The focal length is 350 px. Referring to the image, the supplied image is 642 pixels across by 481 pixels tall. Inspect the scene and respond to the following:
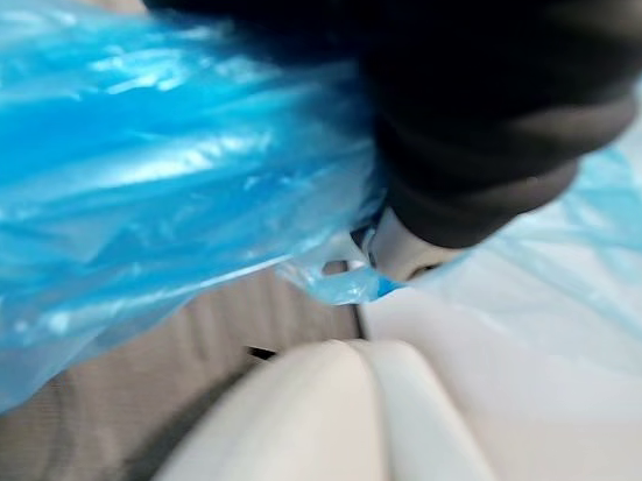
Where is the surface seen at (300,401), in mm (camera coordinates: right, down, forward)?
(-37, 292, 644)

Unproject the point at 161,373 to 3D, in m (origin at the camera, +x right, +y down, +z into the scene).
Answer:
(-0.343, 0.285, 0.771)

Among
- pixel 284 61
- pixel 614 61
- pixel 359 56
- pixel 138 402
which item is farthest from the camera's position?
pixel 138 402

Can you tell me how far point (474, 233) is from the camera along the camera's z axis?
6.7 cm

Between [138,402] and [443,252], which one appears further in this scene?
[138,402]

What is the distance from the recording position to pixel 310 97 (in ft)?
0.27

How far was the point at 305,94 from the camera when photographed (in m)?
0.08

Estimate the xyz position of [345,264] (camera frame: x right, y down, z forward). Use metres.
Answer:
(0.009, 0.009, 0.128)

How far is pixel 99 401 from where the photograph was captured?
2.128 feet

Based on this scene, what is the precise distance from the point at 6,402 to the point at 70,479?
66.1 centimetres

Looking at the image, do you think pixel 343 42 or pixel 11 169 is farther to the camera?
pixel 11 169

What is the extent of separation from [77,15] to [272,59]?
0.257 ft

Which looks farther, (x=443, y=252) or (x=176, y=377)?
(x=176, y=377)

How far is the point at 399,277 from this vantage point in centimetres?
10.2

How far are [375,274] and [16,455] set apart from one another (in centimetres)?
69.3

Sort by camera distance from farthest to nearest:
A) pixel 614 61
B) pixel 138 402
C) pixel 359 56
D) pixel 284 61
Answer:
pixel 138 402
pixel 284 61
pixel 359 56
pixel 614 61

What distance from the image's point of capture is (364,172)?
0.08 metres

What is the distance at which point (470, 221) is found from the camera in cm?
6.3

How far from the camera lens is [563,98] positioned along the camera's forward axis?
0.04 meters

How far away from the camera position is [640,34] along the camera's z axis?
0.04 meters

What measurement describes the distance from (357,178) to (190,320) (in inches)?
33.83

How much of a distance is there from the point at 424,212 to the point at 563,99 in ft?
0.10

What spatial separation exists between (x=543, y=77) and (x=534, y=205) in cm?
2.2
